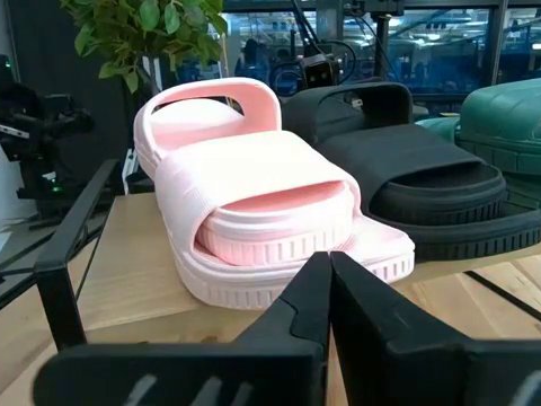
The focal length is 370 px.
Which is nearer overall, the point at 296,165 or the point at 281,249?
the point at 281,249

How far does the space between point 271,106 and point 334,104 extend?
48 mm

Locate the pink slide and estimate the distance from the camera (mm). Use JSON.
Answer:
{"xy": [257, 203], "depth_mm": 178}

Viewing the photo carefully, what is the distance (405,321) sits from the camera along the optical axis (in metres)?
0.06

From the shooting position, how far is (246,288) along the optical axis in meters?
0.16

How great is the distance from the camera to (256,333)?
61mm

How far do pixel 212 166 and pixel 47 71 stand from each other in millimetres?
3418

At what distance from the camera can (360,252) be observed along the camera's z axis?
170 millimetres

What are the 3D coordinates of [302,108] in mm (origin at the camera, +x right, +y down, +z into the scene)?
(25, -73, 283)

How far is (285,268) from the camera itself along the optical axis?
161 mm

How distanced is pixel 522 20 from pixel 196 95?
4240 millimetres

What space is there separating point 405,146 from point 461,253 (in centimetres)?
8.6

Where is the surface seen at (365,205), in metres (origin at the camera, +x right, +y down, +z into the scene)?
(0.055, 0.002, 0.208)

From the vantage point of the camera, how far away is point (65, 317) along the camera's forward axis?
148mm

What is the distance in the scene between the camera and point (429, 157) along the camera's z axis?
22.2cm

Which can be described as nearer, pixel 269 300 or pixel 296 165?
pixel 269 300

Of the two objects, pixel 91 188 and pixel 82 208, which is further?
pixel 91 188

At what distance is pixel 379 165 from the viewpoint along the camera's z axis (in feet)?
0.72
